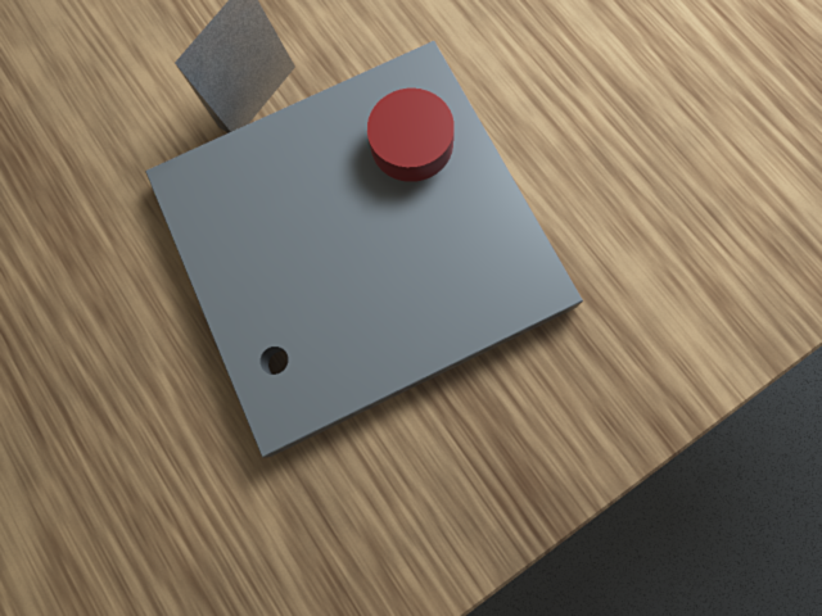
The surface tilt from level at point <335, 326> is 0°.
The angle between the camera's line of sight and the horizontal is 77°.
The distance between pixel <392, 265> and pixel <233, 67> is 15 centimetres.
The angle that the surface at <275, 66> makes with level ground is 77°.
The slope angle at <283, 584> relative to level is 0°.
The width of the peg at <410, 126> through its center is 5 centimetres.
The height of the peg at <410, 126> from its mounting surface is 2 centimetres.
